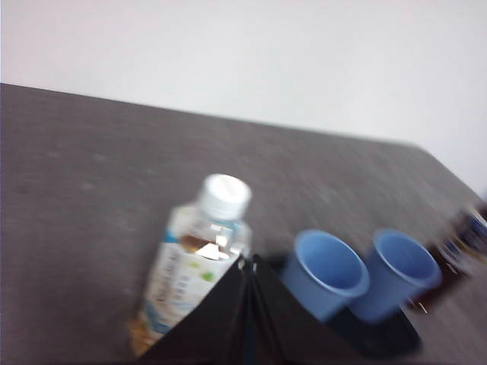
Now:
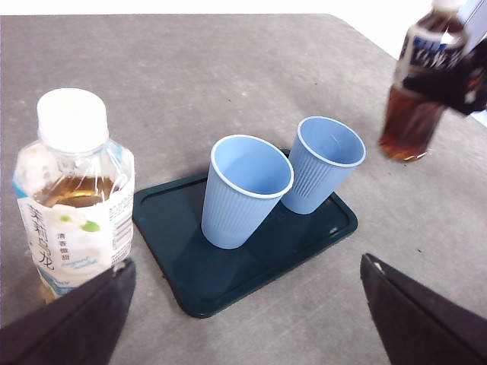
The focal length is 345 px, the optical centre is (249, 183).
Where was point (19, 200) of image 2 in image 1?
[166, 244]
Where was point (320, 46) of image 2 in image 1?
[404, 171]
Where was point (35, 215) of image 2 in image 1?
[173, 258]
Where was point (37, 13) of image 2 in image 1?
[177, 108]
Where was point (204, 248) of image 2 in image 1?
hidden
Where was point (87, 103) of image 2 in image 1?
[234, 189]
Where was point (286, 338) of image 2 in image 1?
out of view
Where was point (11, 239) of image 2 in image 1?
[120, 276]
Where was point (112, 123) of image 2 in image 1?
hidden
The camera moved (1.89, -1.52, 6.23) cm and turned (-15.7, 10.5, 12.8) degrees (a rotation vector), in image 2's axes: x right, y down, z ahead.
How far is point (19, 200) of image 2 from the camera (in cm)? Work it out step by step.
Same point in image 1: (166, 244)
Lens distortion: small
Corrected for the turn = (166, 244) rotated by (15.7, -10.5, -12.8) degrees = (104, 175)
Parallax in x = 104 − 19 = 85 px
Pixels from centre = 104 − 249 = -145 px
Depth = (focal length × move right − pixels from centre × move ahead) / parallax = (345 × 1.89 − (-145) × 6.23) / 85 = (652.05 − (-903.35)) / 85 = 1555.4 / 85 = 18.3 cm
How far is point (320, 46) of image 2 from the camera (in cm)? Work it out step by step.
Same point in image 1: (404, 171)
Lens distortion: small
Corrected for the turn = (404, 171) rotated by (15.7, -10.5, -12.8) degrees = (323, 49)
Parallax in x = 323 − 320 = 3 px, too small to triangulate
Depth by eye ≈ 87.1 cm
